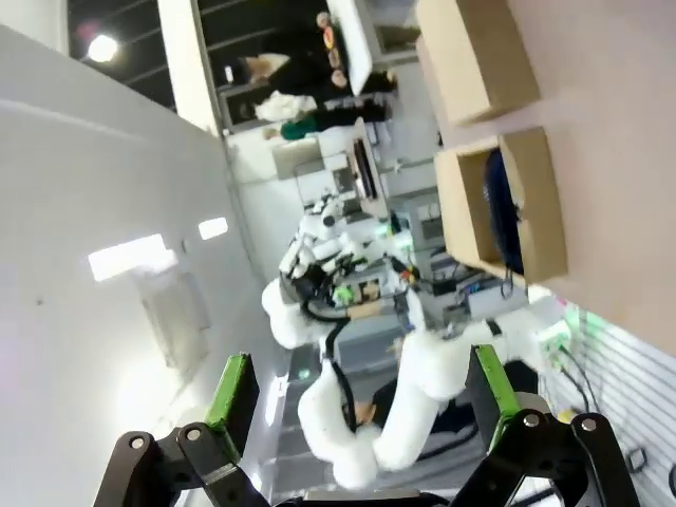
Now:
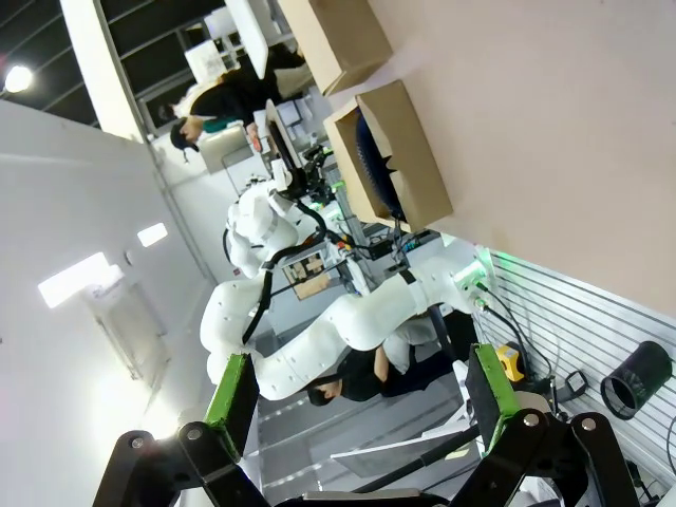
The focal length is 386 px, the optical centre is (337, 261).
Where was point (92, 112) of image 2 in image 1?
[171, 96]
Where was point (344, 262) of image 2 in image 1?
[404, 293]
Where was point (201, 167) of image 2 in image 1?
[271, 171]
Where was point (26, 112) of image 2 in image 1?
[109, 83]
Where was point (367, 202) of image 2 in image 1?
[472, 243]
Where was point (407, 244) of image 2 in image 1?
[470, 286]
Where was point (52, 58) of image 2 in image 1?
[139, 36]
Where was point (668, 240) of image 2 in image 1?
out of view
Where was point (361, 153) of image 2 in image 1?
[489, 195]
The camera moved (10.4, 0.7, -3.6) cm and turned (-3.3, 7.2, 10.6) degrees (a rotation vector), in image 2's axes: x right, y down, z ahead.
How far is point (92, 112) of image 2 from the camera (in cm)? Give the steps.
Same point in image 1: (171, 96)
Lens distortion: too large to triangulate
Depth ≈ 474.7 cm
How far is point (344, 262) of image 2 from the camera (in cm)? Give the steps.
Same point in image 1: (404, 293)
Lens distortion: small
Corrected for the turn = (404, 293) rotated by (3.3, -7.2, -10.6) degrees = (358, 262)
Parallax in x = 358 - 344 = 14 px
Pixels from centre = 358 - 337 = 21 px
Depth = (focal length * move right - pixels from centre * move ahead) / parallax = (386 * 10.4 - 21 * (-3.6)) / 14 = (4014.4 - (-75.6)) / 14 = 4090 / 14 = 292.1 cm
